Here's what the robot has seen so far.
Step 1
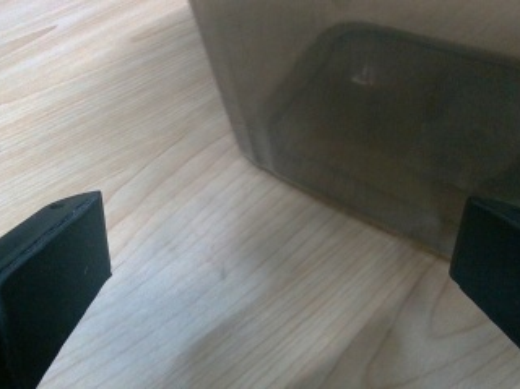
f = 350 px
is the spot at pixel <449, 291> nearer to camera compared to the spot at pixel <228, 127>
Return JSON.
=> {"value": true}
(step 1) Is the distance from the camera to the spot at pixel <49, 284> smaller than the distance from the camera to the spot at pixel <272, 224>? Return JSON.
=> {"value": true}
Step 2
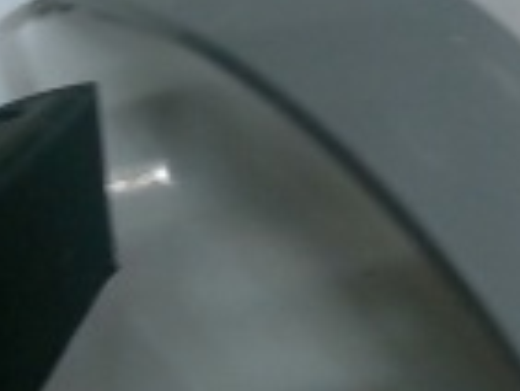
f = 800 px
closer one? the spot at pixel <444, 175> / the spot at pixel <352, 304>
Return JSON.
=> {"value": "spot at pixel <444, 175>"}
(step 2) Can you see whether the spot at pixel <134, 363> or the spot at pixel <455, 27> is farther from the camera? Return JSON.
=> {"value": "spot at pixel <134, 363>"}
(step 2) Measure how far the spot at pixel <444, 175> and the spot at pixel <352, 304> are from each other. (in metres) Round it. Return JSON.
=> {"value_m": 0.05}
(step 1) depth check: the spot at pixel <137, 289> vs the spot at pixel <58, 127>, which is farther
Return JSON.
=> {"value": "spot at pixel <58, 127>"}
